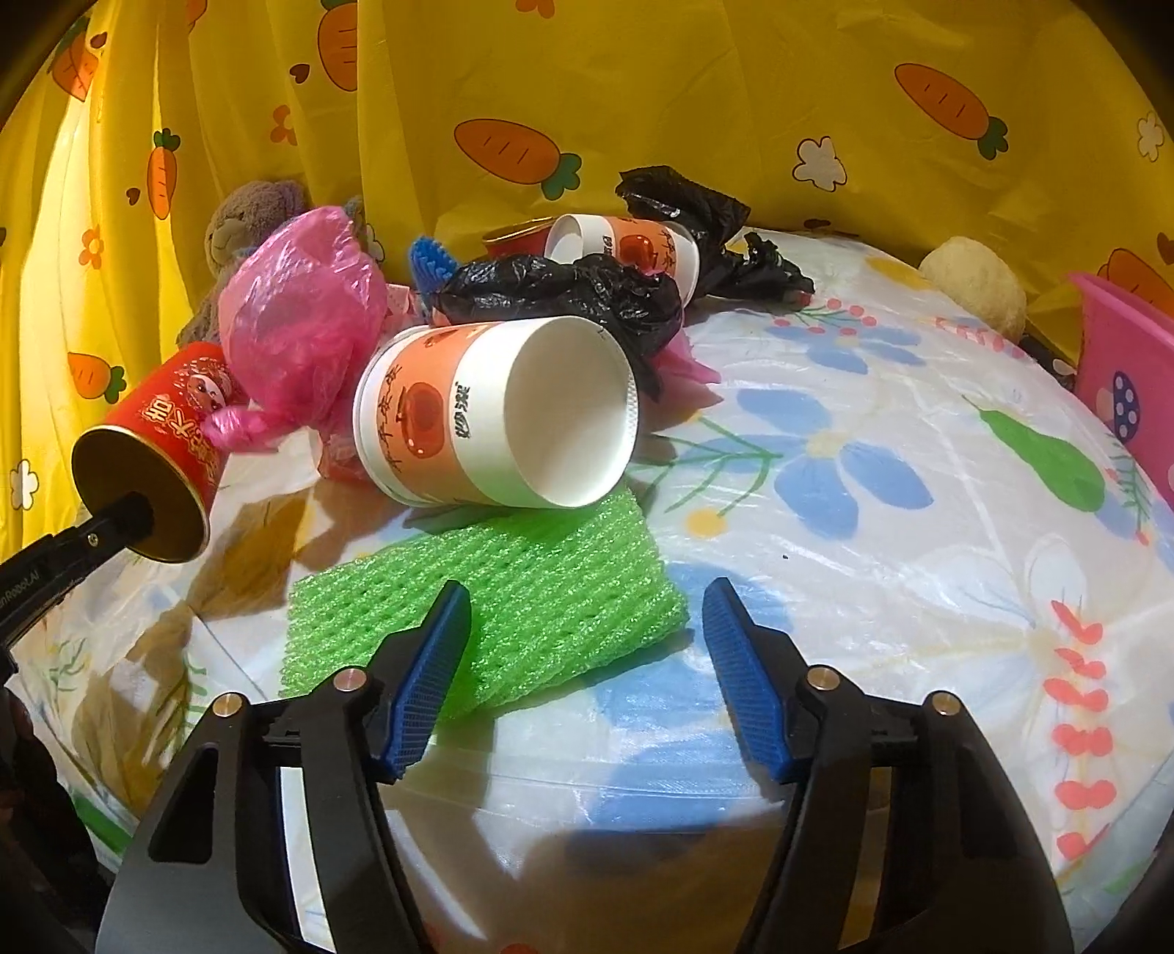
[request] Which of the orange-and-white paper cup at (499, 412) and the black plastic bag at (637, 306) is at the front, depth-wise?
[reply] The orange-and-white paper cup.
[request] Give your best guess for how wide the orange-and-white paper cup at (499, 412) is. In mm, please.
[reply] 52 millimeters.
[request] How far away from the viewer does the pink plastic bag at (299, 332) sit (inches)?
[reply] 5.0 inches.
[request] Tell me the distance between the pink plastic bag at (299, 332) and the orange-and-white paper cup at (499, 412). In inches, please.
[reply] 3.3 inches.
